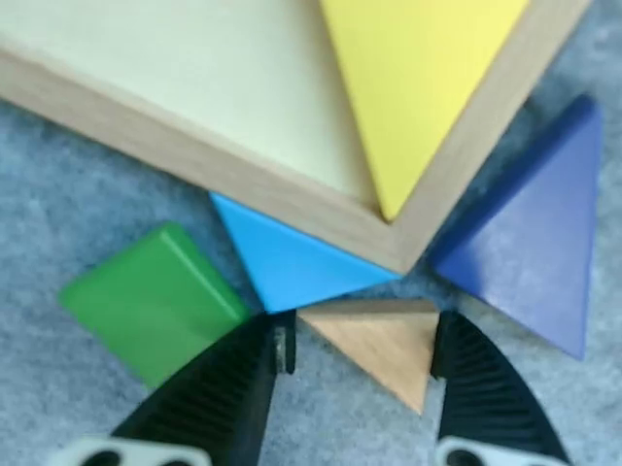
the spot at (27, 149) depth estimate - 97 millimetres
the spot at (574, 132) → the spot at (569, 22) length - 23 millimetres
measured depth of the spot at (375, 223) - 98 millimetres
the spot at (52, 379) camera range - 128 millimetres
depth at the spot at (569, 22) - 78 millimetres
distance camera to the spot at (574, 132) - 92 millimetres
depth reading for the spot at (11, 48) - 81 millimetres
